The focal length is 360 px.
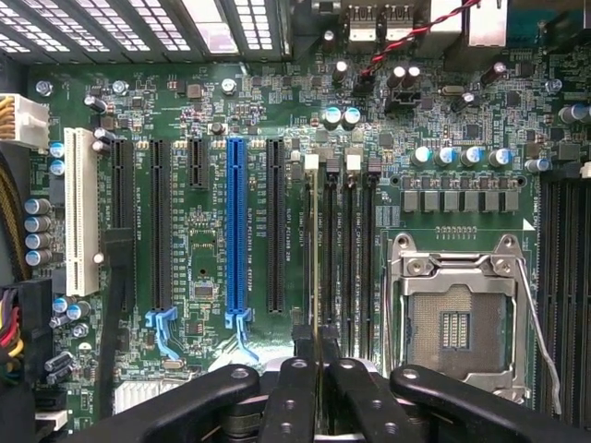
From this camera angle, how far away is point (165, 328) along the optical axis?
186 millimetres

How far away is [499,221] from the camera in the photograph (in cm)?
19.1

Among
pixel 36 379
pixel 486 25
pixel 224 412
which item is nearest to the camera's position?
pixel 224 412

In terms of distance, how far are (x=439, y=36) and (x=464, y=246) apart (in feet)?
0.343

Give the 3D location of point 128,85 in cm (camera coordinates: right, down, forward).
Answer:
(-8.9, -7.6, 19.4)

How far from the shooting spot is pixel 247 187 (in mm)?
194

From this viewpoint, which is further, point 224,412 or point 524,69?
point 524,69

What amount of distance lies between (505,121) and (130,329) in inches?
9.07

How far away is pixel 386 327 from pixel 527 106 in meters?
0.138

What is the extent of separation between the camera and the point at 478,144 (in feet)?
0.626

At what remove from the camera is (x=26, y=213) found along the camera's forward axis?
19.2 cm

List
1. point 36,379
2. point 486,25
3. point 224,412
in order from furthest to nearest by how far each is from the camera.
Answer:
point 36,379
point 486,25
point 224,412

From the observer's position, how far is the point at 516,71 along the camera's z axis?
0.190 metres

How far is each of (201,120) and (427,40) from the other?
0.390 feet

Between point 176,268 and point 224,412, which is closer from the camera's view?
point 224,412

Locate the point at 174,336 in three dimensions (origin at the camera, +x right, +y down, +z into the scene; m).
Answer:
(-0.065, 0.060, 0.198)

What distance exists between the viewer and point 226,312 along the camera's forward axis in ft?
0.615

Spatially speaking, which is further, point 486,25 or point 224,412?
point 486,25

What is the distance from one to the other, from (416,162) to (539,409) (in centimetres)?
14.6

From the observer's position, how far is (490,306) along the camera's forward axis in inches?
7.49

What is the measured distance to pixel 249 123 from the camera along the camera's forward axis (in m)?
0.192

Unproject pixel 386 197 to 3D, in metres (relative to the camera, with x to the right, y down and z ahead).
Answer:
(0.049, -0.015, 0.192)

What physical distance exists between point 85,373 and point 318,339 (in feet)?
0.466
